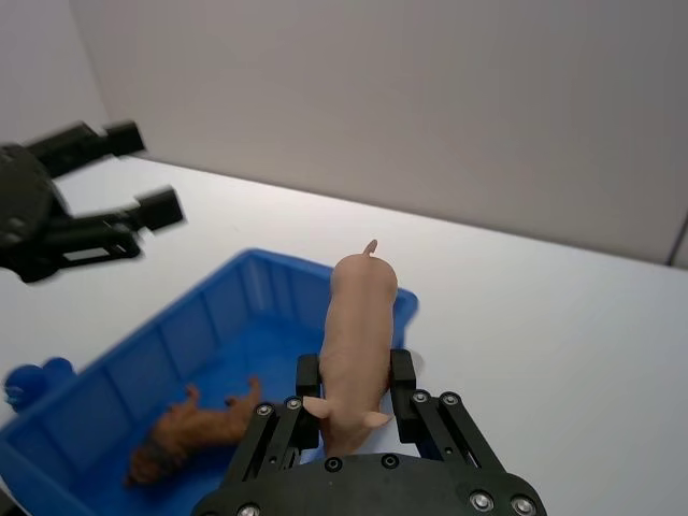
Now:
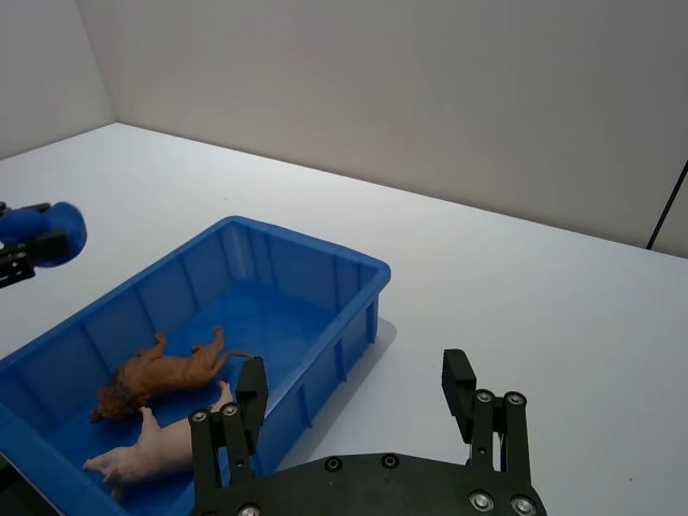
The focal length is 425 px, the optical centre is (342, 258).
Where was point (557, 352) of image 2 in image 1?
[590, 377]
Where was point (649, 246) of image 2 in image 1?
[670, 263]
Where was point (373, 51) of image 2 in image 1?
[381, 79]
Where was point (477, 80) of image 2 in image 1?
[487, 104]
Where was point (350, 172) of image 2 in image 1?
[360, 198]
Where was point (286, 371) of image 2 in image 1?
hidden
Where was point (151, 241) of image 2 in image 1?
[163, 275]
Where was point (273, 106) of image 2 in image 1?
[280, 136]
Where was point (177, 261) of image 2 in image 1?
[199, 298]
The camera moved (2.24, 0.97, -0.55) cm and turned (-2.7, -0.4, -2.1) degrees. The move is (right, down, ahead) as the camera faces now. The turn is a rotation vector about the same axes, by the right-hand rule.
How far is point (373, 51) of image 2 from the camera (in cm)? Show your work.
Same point in image 1: (381, 79)
Lens distortion: small
Without the rotation = (381, 79) rotated by (2.7, 0.4, 2.1) degrees = (392, 56)
Parallax in x = 392 - 373 = 19 px
Pixels from centre = 392 - 342 = 50 px
Depth = (focal length * move right - pixels from centre * move ahead) / parallax = (425 * 2.24 - 50 * (-0.55)) / 19 = (952 - (-27.5)) / 19 = 979.5 / 19 = 51.6 cm
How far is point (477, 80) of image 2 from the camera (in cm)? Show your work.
Same point in image 1: (487, 104)
Lens distortion: small
Without the rotation = (487, 104) rotated by (2.7, 0.4, 2.1) degrees = (499, 86)
Parallax in x = 499 - 477 = 22 px
Pixels from centre = 499 - 342 = 157 px
Depth = (focal length * move right - pixels from centre * move ahead) / parallax = (425 * 2.24 - 157 * (-0.55)) / 22 = (952 - (-86.35)) / 22 = 1038.35 / 22 = 47.2 cm
